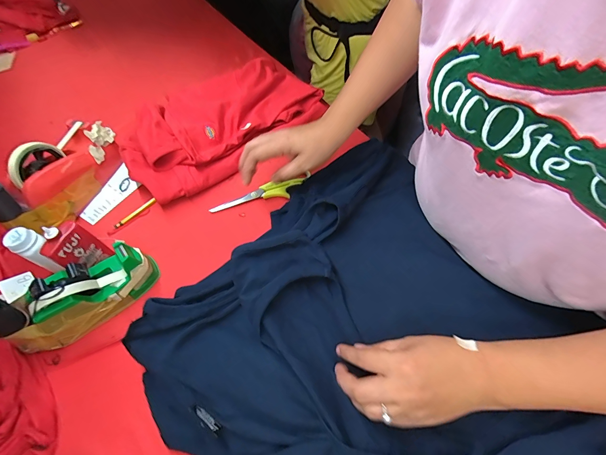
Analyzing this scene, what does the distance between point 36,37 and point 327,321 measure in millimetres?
1210

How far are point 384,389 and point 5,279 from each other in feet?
1.936

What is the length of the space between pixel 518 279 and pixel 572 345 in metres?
0.073

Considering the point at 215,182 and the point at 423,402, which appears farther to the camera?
the point at 215,182

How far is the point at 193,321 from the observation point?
0.397m

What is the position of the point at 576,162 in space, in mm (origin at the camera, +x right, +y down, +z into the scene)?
(186, -44, 210)

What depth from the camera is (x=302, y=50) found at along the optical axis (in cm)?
139.9

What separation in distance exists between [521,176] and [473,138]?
0.047m

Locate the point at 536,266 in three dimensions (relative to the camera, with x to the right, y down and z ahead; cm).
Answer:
(22.2, 3.7, 29.2)

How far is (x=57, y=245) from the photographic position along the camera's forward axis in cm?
41.6

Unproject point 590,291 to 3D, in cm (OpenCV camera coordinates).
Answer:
(24.3, 5.4, 25.9)

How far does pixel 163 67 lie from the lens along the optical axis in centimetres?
113.4

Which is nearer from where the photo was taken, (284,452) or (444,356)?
(444,356)

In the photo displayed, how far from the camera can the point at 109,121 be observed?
3.498ft

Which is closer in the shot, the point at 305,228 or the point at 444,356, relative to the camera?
the point at 444,356

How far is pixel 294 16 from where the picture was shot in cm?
129.9

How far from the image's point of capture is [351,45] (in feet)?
2.598

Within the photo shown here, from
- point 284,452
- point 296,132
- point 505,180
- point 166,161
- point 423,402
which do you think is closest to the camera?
point 505,180

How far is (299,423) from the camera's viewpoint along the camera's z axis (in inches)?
14.05

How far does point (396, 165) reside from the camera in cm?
54.1

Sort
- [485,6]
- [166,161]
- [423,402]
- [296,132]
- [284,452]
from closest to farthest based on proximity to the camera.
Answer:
[485,6], [423,402], [284,452], [296,132], [166,161]

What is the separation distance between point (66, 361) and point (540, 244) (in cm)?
58.9

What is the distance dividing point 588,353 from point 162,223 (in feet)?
1.902
